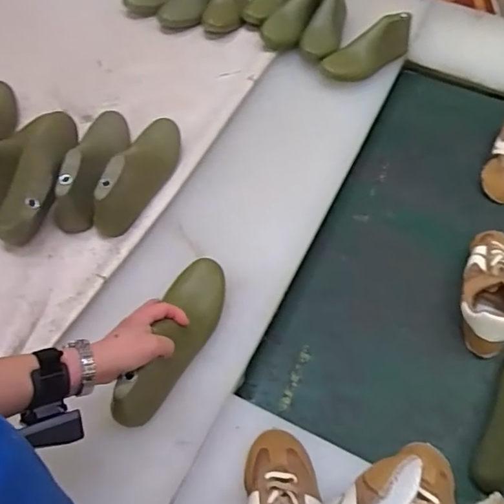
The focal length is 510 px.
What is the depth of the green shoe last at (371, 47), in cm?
101.5
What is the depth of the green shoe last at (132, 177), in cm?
79.1
